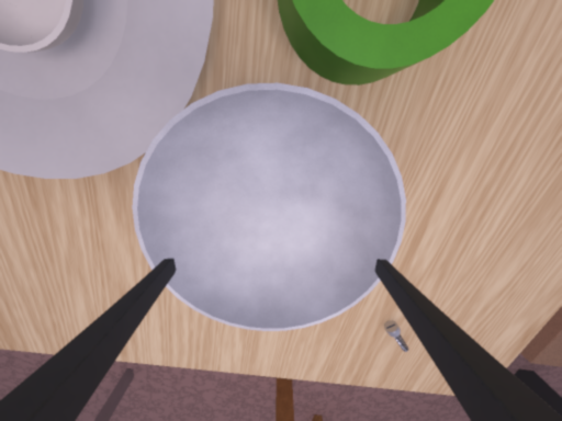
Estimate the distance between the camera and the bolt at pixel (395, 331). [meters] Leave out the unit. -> 0.23
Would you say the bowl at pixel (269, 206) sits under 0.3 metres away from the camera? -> yes
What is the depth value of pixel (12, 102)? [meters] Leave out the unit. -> 0.15
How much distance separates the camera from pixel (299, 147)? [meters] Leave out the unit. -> 0.16
